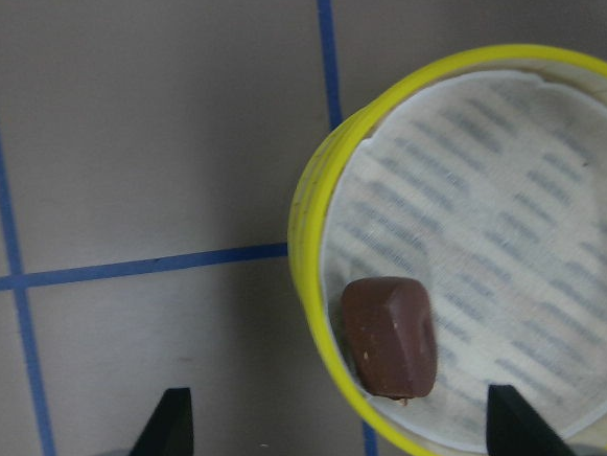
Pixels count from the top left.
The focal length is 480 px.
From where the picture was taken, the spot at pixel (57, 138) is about 0.339m away.
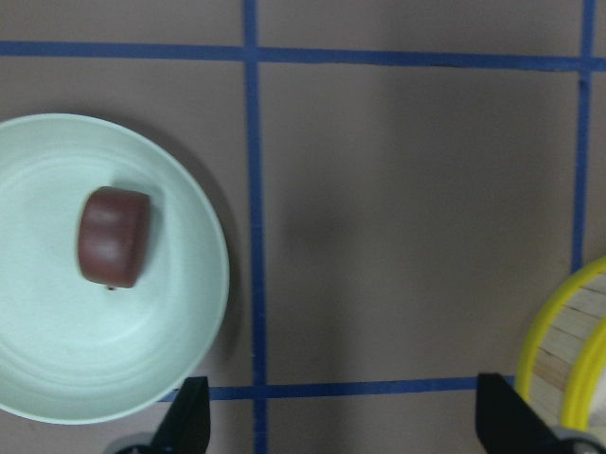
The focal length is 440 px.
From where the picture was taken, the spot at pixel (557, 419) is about 0.290m away.
